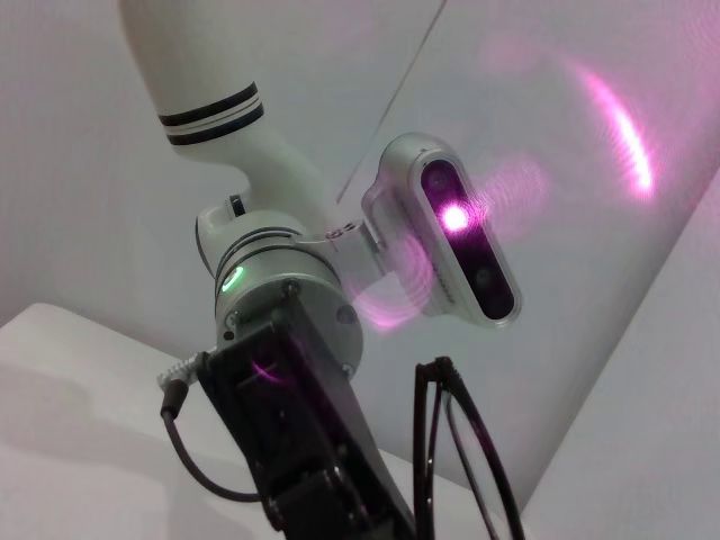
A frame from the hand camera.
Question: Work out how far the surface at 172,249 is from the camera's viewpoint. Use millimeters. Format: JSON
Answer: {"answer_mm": 674}

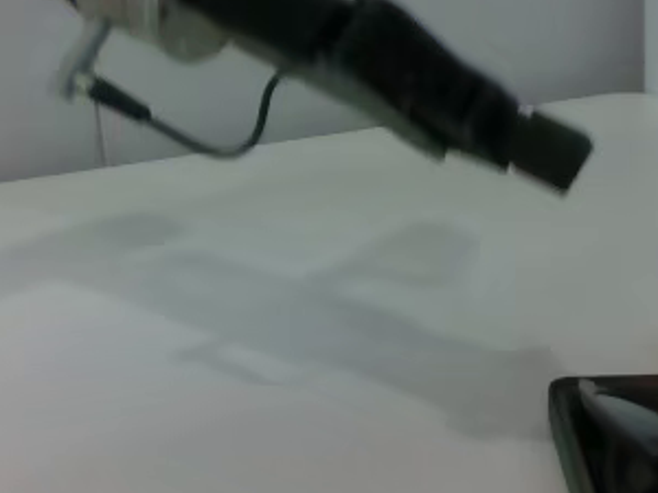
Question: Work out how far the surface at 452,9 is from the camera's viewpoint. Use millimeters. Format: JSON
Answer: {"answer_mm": 848}

